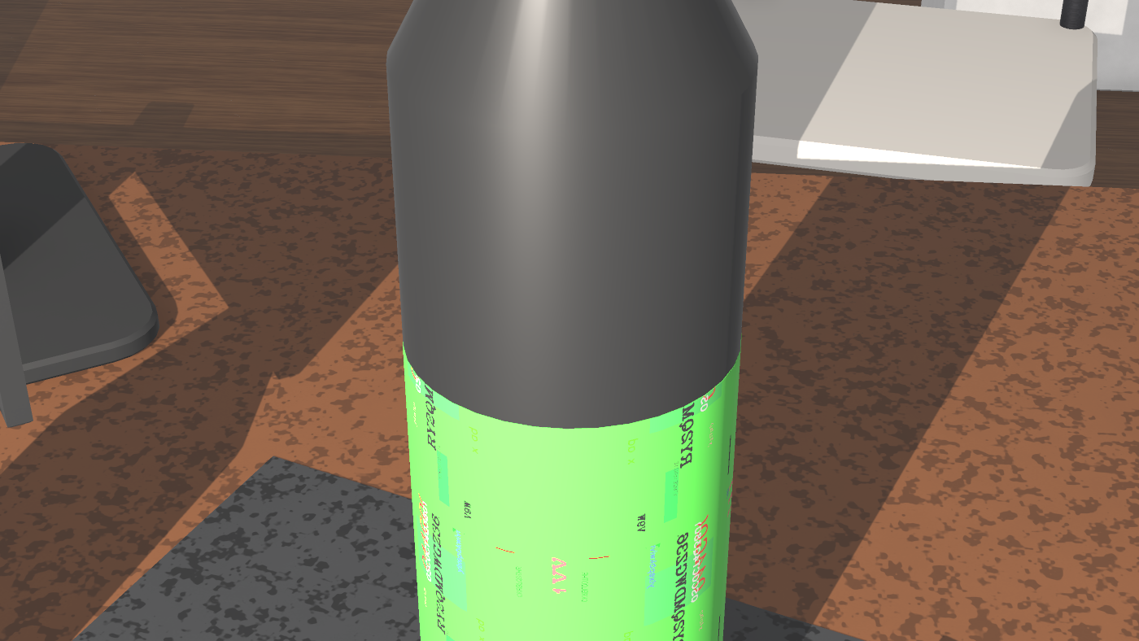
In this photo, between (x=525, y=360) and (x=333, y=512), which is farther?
(x=333, y=512)

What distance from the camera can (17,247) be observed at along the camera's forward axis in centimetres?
78.3

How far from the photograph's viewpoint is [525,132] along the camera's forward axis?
0.367m

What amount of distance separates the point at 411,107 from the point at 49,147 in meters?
0.543

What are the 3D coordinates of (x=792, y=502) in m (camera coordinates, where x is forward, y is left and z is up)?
(0.635, -0.083, -0.068)

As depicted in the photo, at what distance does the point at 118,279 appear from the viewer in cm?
75.8

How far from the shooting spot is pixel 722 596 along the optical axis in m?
0.473

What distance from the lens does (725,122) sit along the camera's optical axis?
38.3cm

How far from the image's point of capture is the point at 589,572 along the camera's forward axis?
42.9cm

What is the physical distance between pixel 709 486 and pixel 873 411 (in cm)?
26.5

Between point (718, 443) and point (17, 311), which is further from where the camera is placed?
point (17, 311)

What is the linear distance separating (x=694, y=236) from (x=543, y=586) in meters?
0.103

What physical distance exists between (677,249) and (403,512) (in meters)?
0.270

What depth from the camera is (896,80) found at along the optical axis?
1.843 m

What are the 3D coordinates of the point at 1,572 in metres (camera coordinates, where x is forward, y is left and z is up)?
(0.601, 0.201, -0.089)

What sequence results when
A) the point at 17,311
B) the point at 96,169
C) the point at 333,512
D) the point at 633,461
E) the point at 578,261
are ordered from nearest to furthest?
the point at 578,261 < the point at 633,461 < the point at 333,512 < the point at 17,311 < the point at 96,169

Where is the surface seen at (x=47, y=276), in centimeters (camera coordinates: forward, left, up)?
(76.0, 23.3, 1.9)

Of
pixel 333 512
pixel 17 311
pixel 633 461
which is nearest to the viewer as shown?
pixel 633 461

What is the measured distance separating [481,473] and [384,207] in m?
0.434

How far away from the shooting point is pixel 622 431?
40.8 cm

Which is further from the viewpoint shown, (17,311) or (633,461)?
(17,311)

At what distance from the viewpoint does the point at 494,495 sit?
42.2 cm

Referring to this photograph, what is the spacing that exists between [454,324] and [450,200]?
33mm
